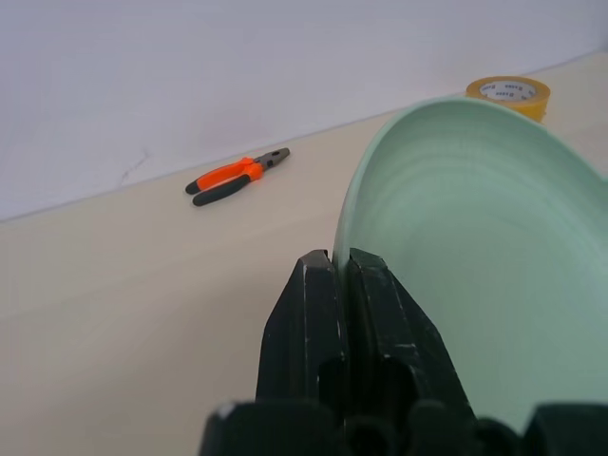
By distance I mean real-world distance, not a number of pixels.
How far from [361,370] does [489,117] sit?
149 mm

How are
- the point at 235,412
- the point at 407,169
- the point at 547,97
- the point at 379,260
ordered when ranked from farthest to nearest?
the point at 547,97 > the point at 407,169 > the point at 379,260 > the point at 235,412

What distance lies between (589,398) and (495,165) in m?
0.105

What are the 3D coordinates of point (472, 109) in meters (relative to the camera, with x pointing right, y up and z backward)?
(0.075, 0.053, -0.165)

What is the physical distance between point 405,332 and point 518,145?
0.152 metres

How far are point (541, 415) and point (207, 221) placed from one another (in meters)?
0.411

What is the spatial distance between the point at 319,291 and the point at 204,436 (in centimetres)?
3.4

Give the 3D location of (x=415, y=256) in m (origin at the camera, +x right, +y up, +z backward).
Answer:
(0.041, -0.010, -0.139)

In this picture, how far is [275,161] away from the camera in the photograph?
0.506m

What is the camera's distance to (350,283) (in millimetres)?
83

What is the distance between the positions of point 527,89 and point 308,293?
58.1cm

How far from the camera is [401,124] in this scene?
143 mm

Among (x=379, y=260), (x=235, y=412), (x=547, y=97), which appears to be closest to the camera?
(x=235, y=412)

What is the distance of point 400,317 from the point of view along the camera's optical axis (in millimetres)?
70

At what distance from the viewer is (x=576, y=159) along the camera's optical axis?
7.15 inches

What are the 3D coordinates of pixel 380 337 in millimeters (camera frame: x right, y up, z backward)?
(13, -19, -65)

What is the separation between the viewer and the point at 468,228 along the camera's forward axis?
0.515 feet

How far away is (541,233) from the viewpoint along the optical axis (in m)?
0.175

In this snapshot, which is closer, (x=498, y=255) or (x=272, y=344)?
(x=272, y=344)

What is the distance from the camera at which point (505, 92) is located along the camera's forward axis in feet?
1.728

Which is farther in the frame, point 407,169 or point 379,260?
point 407,169

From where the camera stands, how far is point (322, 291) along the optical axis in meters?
0.074

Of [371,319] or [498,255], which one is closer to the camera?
[371,319]
